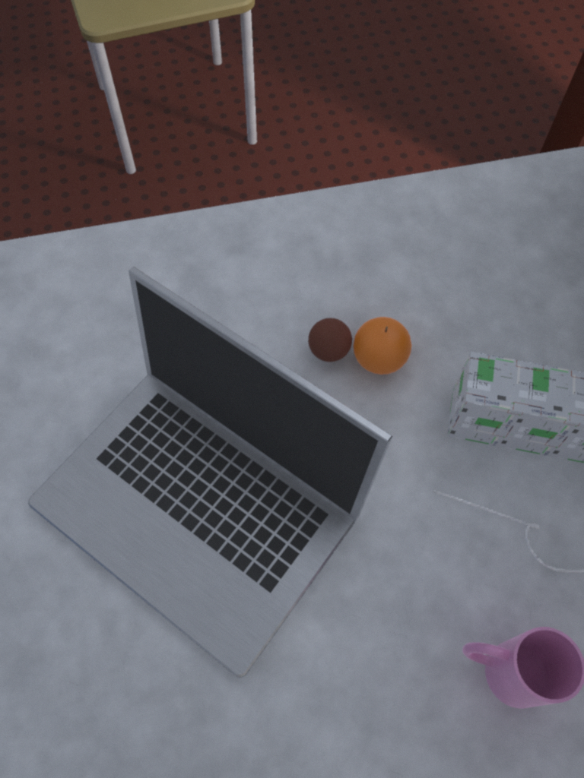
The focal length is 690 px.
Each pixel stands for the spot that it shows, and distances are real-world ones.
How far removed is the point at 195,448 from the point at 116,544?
14.3cm

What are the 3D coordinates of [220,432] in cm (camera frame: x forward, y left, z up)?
(85.0, 8.8, -5.4)

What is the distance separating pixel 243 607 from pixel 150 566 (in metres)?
0.114

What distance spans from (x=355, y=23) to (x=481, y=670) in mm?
2276

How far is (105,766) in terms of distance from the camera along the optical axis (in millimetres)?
695

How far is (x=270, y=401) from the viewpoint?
72.5 cm

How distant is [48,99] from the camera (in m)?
2.208

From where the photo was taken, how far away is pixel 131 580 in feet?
2.516

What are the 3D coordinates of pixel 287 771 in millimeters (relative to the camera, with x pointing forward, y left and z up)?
(695, 5, -383)

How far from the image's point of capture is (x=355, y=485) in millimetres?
736

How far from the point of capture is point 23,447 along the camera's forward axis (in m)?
0.851

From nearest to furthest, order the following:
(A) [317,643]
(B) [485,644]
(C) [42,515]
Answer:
(B) [485,644]
(A) [317,643]
(C) [42,515]

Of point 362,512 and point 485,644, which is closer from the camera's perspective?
point 485,644

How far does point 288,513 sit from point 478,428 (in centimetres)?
24.8

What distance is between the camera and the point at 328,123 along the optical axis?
85.57 inches

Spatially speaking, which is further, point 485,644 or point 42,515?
point 42,515

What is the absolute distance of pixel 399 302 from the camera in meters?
0.954
